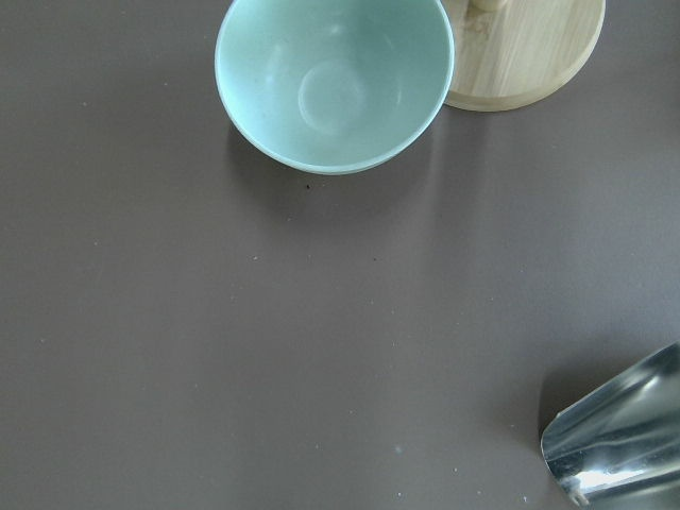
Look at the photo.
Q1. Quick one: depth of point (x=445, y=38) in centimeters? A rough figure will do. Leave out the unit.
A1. 28

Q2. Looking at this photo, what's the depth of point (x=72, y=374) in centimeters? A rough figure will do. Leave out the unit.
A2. 32

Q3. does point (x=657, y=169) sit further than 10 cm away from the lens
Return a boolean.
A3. True

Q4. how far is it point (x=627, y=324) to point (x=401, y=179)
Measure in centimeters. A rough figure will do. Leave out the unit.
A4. 17

